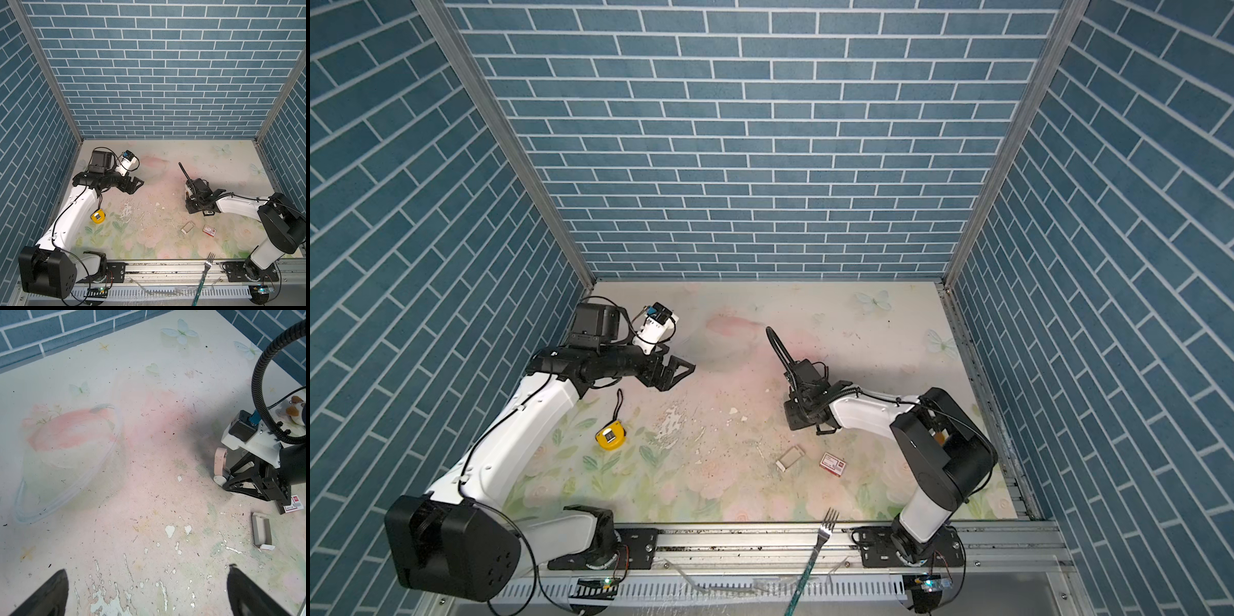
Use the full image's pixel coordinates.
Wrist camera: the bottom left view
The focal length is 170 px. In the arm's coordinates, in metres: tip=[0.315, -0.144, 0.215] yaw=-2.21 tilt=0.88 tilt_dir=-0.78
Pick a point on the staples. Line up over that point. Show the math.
Staples: at (261, 531)
Going straight down, the gripper lands at: (122, 563)
Gap right in the image ≈ 0.270 m
Gap up in the image ≈ 0.050 m
Image right, in the arm's axes = (cos(yaw), sin(yaw)) = (cos(-2.21), sin(-2.21)) = (-0.597, -0.803)
Image up, in the arm's axes = (-sin(yaw), cos(yaw)) = (0.803, -0.597)
Move = gap right × image right + gap up × image up = 0.270 × (-0.597, -0.803) + 0.050 × (0.803, -0.597) = (-0.121, -0.247) m
New position = tip + move = (0.315, -0.144) + (-0.121, -0.247) = (0.194, -0.391) m
Length of the move = √((-0.121)² + (-0.247)²) = 0.275 m
Lined up to begin with (within 0.02 m)? 0.275 ≥ 0.02, so no
